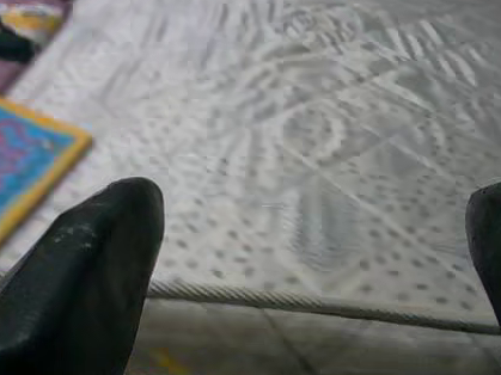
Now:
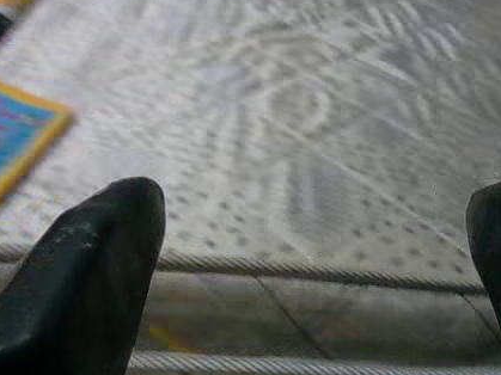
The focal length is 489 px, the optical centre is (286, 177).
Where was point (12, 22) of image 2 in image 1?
[40, 47]
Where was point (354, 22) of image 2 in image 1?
[373, 44]
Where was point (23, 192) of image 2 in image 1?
[40, 217]
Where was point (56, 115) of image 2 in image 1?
[75, 139]
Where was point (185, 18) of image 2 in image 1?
[205, 41]
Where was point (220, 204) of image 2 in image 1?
[229, 233]
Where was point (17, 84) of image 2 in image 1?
[40, 108]
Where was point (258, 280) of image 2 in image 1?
[263, 311]
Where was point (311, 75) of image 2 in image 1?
[326, 100]
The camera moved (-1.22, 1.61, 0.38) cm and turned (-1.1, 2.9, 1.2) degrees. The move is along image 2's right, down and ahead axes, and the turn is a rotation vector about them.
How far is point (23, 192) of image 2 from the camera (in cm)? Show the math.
Same point in image 1: (40, 217)
Lens distortion: small
Corrected for the turn = (40, 217) rotated by (1.1, -2.9, -1.2) degrees = (9, 214)
Parallax in y = 214 − 192 = 22 px
Pixels from centre = 214 − 177 = 37 px
Depth = (focal length × move down − pixels from centre × move ahead) ÷ parallax = (489 × 1.61 − 37 × 0.38) ÷ 22 = (787.29 − 14.06) ÷ 22 = 773.23 ÷ 22 = 35.1 cm
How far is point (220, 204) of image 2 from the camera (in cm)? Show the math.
Same point in image 1: (229, 233)
Lens distortion: small
Corrected for the turn = (229, 233) rotated by (1.1, -2.9, -1.2) degrees = (205, 225)
Parallax in y = 225 − 204 = 21 px
Pixels from centre = 225 − 177 = 48 px
Depth = (focal length × move down − pixels from centre × move ahead) ÷ parallax = (489 × 1.61 − 48 × 0.38) ÷ 21 = (787.29 − 18.24) ÷ 21 = 769.05 ÷ 21 = 36.6 cm
